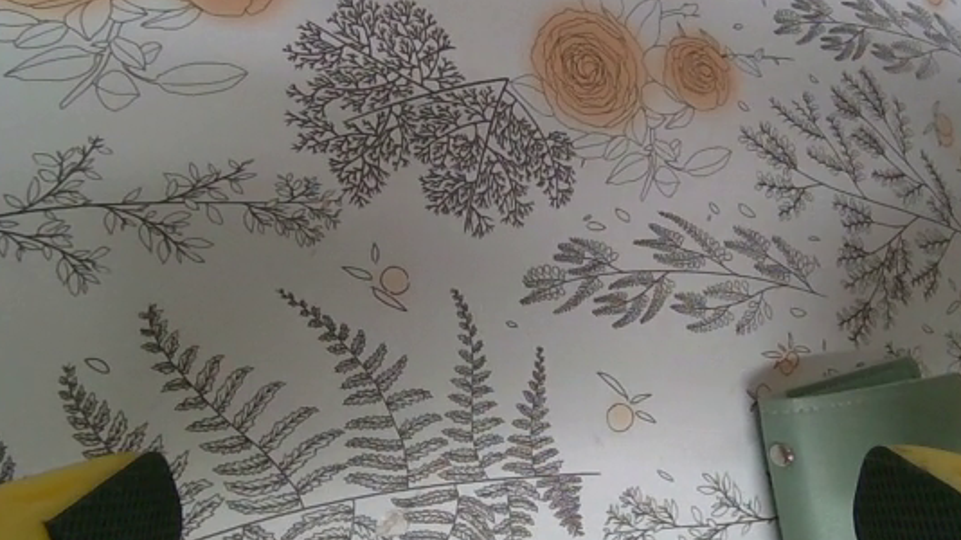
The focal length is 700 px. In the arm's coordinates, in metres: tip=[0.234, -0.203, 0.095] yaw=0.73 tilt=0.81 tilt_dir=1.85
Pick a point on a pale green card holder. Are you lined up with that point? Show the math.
Pale green card holder: pixel (821, 427)
Where the gripper would land, going straight down: (368, 452)
Gap right in the image ~ 0.128 m
Gap up in the image ~ 0.002 m
Image right, in the arm's axes = (cos(yaw), sin(yaw)) = (cos(0.73), sin(0.73)) = (0.745, 0.667)
Image up, in the arm's axes = (-sin(yaw), cos(yaw)) = (-0.667, 0.745)
Move = gap right * image right + gap up * image up = 0.128 * (0.745, 0.667) + 0.002 * (-0.667, 0.745) = (0.094, 0.087) m
New position = tip + move = (0.234, -0.203) + (0.094, 0.087) = (0.328, -0.116) m
Length of the move = sqrt(0.094**2 + 0.087**2) = 0.128 m
Lined up (within 0.02 m)? 0.128 >= 0.02, so no
